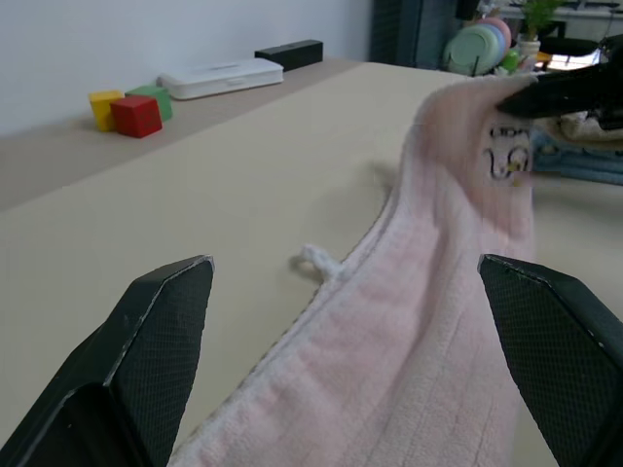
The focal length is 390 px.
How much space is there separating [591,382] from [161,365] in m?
0.074

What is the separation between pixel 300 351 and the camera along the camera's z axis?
0.664ft

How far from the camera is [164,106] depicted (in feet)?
1.682

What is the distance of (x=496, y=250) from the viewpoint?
272mm

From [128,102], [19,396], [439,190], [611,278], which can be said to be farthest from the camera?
[128,102]

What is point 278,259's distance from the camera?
0.880 ft

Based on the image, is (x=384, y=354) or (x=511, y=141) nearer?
(x=384, y=354)

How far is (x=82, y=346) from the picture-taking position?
6.2cm

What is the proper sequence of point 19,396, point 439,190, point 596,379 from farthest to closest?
point 439,190
point 19,396
point 596,379

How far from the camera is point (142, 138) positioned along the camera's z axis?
0.471m

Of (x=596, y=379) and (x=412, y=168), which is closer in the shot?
(x=596, y=379)

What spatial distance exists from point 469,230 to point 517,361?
0.217 m

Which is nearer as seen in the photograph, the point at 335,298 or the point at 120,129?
the point at 335,298

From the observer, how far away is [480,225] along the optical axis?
0.973ft

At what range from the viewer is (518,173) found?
32.9 cm

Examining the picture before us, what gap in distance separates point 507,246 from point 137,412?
0.277 meters

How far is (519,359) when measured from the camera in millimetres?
84

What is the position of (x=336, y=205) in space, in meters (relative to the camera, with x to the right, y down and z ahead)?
(0.022, -0.025, 0.328)

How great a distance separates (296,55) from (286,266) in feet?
2.072

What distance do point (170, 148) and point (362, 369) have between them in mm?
356

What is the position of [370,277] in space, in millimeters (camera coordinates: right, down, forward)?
(39, 28, 251)

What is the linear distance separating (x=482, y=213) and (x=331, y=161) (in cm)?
16.3

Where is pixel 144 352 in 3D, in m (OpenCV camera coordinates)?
(-0.028, 0.020, 0.065)
